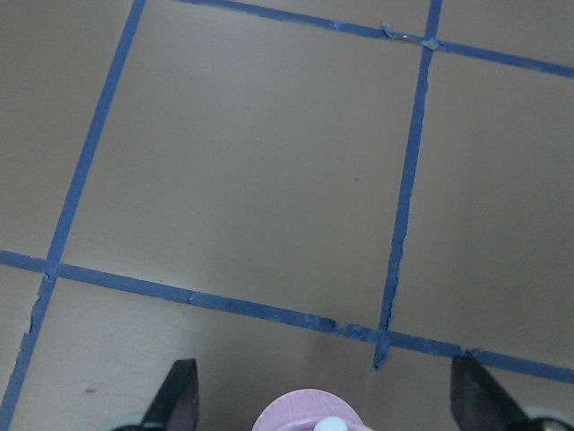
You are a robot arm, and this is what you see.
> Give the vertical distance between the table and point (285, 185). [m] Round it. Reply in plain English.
It's 0.00 metres up.
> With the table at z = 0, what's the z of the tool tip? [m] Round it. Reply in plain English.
The tips are 0.13 metres up.
